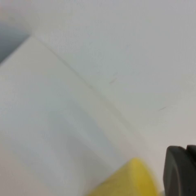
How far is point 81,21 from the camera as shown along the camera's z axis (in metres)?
0.527

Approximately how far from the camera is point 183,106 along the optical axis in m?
0.609

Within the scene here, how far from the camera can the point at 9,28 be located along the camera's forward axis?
21.47 inches

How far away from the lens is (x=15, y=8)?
1.713ft

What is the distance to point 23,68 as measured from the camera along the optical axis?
1.460 feet

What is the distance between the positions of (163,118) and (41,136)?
366 millimetres

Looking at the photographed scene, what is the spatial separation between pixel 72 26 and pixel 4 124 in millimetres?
290

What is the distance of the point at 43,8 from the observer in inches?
20.44

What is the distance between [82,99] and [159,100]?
7.90 inches

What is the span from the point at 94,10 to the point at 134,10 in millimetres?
80

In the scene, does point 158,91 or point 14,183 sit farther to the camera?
point 158,91

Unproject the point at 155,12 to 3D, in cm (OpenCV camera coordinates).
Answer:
(11.4, -17.0, 50.4)

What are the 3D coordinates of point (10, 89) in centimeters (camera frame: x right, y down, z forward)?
(-13.7, -1.4, 38.5)

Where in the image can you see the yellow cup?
(126, 181)

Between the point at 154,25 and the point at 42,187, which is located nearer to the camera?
the point at 42,187

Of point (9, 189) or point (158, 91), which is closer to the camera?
point (9, 189)

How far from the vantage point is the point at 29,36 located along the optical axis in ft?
1.812

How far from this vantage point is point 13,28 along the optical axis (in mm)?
545
